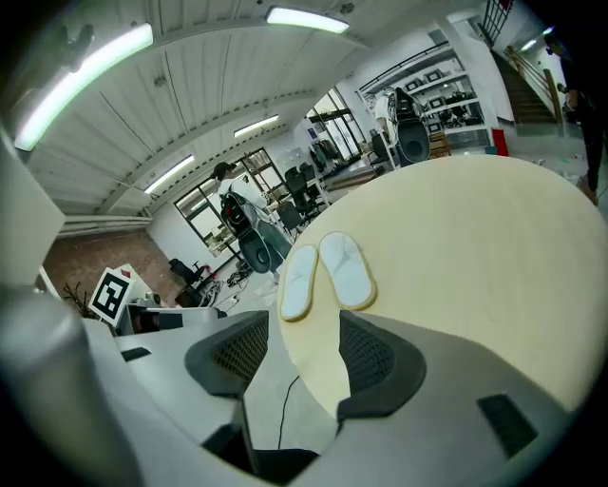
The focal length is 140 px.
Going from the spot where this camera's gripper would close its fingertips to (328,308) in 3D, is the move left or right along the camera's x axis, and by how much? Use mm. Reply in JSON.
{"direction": "right", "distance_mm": 60}

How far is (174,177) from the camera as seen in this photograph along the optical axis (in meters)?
2.84

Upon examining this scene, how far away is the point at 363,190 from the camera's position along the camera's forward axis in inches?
27.00

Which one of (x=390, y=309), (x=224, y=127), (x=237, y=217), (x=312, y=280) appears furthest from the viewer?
(x=224, y=127)

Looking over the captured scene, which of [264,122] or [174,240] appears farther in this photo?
[174,240]

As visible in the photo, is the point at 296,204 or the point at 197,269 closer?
the point at 296,204

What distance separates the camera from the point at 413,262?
9.12 inches

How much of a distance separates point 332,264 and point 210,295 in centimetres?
298.2

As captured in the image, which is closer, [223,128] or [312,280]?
[312,280]

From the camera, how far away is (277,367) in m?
0.88

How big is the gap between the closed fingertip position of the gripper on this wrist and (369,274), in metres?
0.22

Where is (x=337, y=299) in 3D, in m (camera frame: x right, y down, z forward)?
(0.071, 0.111, 0.266)

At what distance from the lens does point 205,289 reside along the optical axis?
10.698 ft

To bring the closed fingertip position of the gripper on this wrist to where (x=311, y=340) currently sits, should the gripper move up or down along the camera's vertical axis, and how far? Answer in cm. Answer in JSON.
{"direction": "down", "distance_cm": 12.1}

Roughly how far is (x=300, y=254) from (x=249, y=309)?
1607 mm

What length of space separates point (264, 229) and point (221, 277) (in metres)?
2.82

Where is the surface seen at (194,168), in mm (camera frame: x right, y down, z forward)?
(-3025, -2082, 3287)

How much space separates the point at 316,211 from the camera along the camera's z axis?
3.18 m

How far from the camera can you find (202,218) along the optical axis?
4.00 meters

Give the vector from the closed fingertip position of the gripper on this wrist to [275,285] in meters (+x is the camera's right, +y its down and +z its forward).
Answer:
(-0.323, 0.521, 1.736)

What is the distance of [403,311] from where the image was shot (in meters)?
0.18

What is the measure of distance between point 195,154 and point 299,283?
160.82 inches

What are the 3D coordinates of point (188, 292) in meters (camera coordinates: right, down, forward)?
(-2.528, 1.131, 2.674)

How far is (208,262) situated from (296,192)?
11.822 feet

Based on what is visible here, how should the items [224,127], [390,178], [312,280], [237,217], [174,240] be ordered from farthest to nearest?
[174,240] > [224,127] > [237,217] > [390,178] > [312,280]

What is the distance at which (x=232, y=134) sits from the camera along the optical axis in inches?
118.04

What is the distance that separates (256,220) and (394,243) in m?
1.27
